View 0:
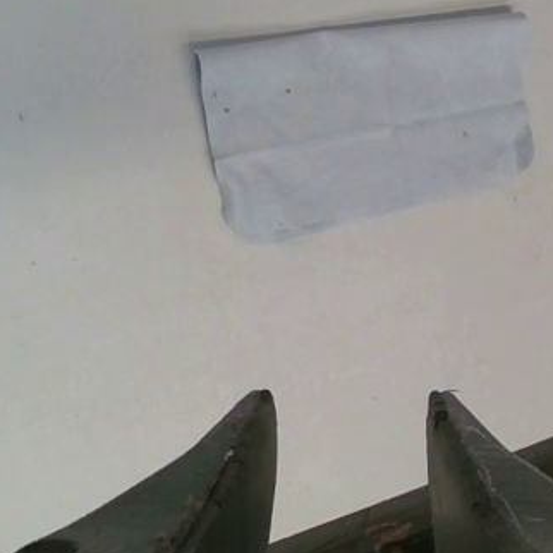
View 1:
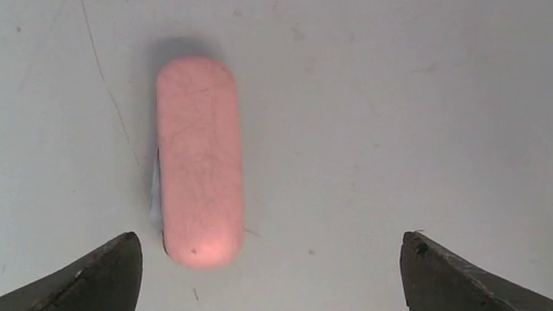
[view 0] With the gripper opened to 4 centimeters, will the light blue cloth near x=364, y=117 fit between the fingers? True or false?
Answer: False
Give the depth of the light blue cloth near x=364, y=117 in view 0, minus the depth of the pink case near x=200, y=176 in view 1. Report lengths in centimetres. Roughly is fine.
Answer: -7 centimeters
